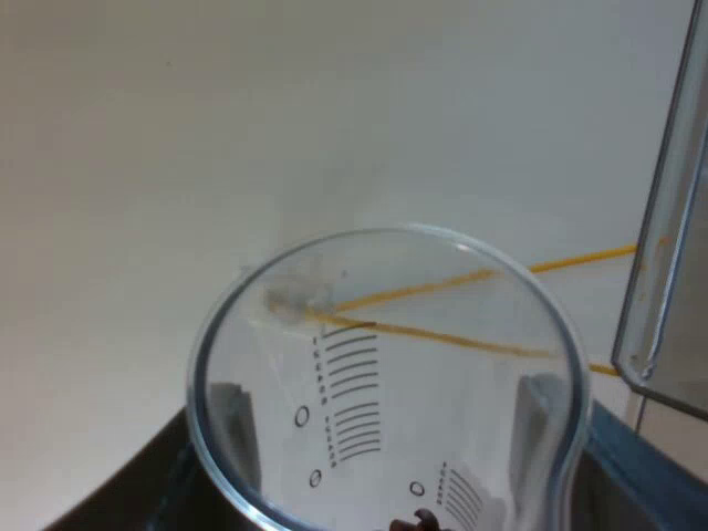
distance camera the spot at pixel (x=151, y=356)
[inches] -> 33.3 inches
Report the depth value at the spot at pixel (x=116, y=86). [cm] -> 71.2 centimetres
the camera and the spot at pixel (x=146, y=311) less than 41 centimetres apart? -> no
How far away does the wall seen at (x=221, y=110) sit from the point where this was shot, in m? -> 0.759 metres
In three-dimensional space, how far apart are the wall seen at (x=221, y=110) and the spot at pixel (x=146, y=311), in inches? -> 10.4 inches
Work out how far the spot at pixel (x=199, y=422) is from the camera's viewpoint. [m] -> 0.099 metres
